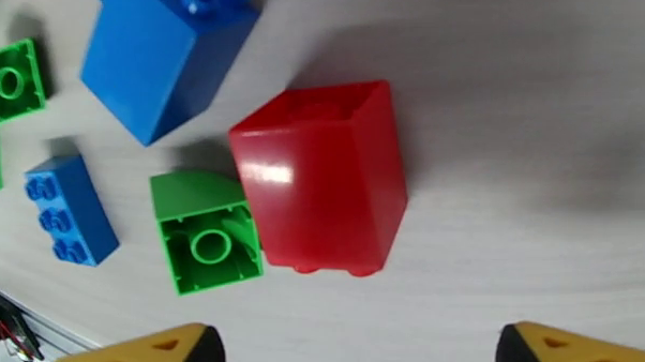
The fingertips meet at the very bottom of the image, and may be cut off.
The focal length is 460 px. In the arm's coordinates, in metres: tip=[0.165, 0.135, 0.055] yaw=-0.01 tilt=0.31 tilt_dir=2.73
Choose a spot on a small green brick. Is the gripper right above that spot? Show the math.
Small green brick: pixel (205, 230)
Where the gripper would land: (419, 236)
Error right in the picture: about -0.061 m
Error up in the picture: about 0.003 m
Picture right, in the arm's axes = (cos(yaw), sin(yaw)) = (cos(-0.01), sin(-0.01)) = (1.000, -0.010)
Picture up, in the arm's axes = (-sin(yaw), cos(yaw)) = (0.010, 1.000)
Move = error right * picture right + error up * picture up = -0.061 * (1.000, -0.010) + 0.003 * (0.010, 1.000) = (-0.061, 0.004) m
New position = tip + move = (0.165, 0.135) + (-0.061, 0.004) = (0.104, 0.139) m
Distance to move = sqrt((-0.061)^2 + 0.004^2) = 0.061 m
Lined up (within 0.02 m)? 0.061 >= 0.02, so no
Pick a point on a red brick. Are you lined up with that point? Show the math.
Red brick: pixel (324, 177)
Where the gripper would land: (419, 236)
Error right in the picture: about -0.016 m
Error up in the picture: about 0.034 m
Picture right, in the arm's axes = (cos(yaw), sin(yaw)) = (cos(-0.01), sin(-0.01)) = (1.000, -0.010)
Picture up, in the arm's axes = (-sin(yaw), cos(yaw)) = (0.010, 1.000)
Move = error right * picture right + error up * picture up = -0.016 * (1.000, -0.010) + 0.034 * (0.010, 1.000) = (-0.016, 0.034) m
New position = tip + move = (0.165, 0.135) + (-0.016, 0.034) = (0.149, 0.169) m
Distance to move = sqrt((-0.016)^2 + 0.034^2) = 0.038 m
Lined up (within 0.02 m)? 0.038 >= 0.02, so no
